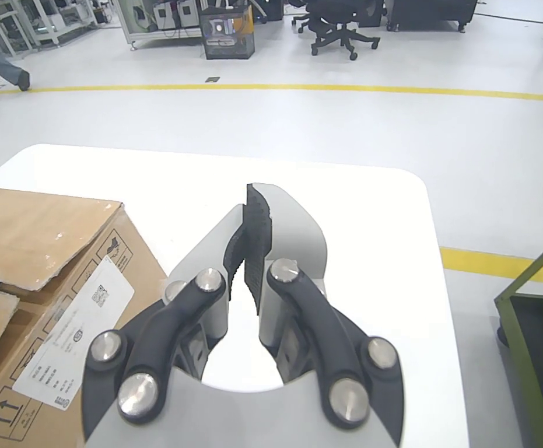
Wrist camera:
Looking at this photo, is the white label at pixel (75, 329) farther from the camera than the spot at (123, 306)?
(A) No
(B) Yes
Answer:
A
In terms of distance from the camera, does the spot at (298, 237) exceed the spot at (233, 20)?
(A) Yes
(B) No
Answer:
B
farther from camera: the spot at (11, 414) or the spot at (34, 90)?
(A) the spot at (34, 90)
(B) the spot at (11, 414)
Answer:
A
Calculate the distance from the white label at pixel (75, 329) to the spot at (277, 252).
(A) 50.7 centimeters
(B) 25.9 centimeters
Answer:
B
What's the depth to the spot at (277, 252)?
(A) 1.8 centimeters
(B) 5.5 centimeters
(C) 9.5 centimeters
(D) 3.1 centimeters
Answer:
C
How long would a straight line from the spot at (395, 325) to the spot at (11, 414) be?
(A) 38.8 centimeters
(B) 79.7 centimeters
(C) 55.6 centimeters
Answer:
A
